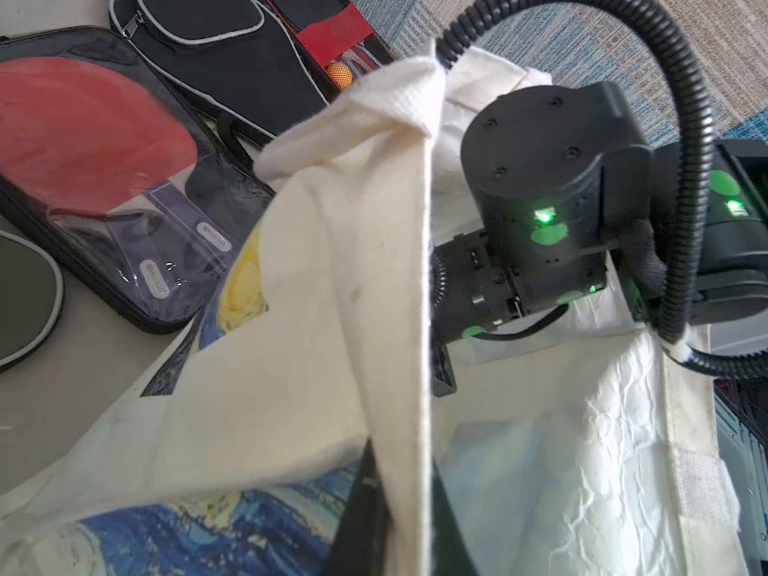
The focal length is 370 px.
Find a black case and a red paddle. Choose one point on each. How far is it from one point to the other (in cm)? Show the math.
Black case: at (221, 188), depth ≈ 37.0 cm
Red paddle: at (62, 123), depth ≈ 31.8 cm
Gap across the image ≈ 12.0 cm
Depth gap = 37.0 − 31.8 = 5.2 cm
Straight-line distance = √(gap across the image² + depth gap²) = √(12.0² + 5.2²) = 13.1 cm
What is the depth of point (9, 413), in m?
0.248
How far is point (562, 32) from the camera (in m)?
0.587
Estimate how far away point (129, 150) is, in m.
0.340
